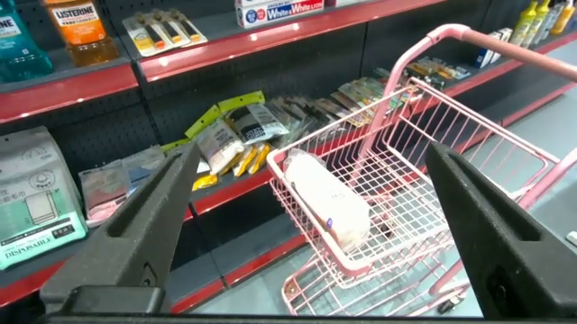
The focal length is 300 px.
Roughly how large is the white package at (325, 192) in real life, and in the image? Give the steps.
Real size ≈ 22.8 cm
Edges: (290, 150), (365, 239)
Size in the image = √((365 - 290)² + (239 - 150)²) = 116 px
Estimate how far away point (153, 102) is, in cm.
91.3
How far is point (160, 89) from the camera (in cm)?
90.1
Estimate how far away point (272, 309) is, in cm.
112.3
